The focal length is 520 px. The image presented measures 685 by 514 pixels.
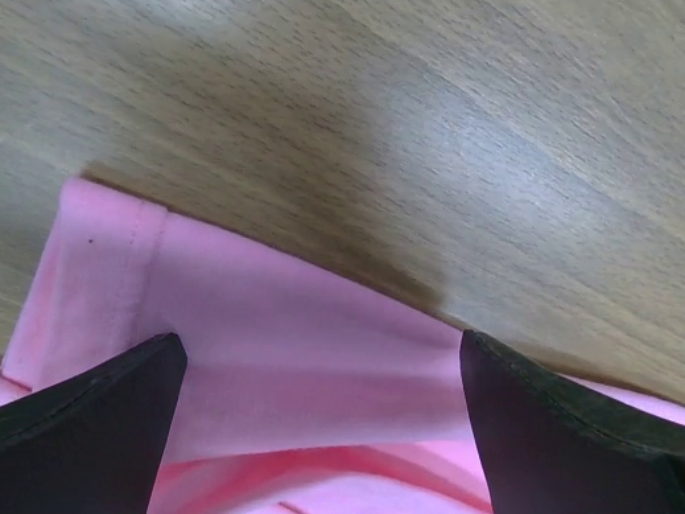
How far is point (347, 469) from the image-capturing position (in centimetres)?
16.6

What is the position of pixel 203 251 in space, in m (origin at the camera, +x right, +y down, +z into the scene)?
(-0.037, -0.001, 0.139)

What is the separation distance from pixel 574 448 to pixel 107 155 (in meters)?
0.12

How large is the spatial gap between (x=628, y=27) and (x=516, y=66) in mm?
32

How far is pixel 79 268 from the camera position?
0.13m

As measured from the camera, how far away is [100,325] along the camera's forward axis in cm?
14.0

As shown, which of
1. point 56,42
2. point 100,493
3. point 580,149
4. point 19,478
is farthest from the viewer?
point 580,149

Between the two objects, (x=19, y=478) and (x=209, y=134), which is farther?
(x=209, y=134)

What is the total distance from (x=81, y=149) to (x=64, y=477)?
0.08 meters

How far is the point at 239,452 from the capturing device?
0.514 ft

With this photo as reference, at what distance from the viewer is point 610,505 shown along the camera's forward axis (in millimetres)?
67

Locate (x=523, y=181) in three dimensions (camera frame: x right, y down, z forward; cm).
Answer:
(5.2, -2.1, 15.0)

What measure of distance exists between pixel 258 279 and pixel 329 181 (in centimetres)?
3.3

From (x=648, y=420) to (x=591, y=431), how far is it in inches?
0.52

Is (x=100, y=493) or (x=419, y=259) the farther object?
(x=419, y=259)

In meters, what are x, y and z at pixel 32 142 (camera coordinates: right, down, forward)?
(-0.076, -0.028, 0.126)

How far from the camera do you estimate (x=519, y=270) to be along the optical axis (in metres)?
0.16

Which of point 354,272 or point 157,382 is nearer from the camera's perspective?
point 157,382

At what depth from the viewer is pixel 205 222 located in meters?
0.14

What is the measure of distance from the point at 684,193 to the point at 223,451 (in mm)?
163

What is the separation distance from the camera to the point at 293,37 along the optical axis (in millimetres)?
127

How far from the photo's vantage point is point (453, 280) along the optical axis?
0.16m

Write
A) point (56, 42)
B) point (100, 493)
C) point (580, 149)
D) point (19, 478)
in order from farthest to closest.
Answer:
point (580, 149) > point (56, 42) > point (100, 493) > point (19, 478)
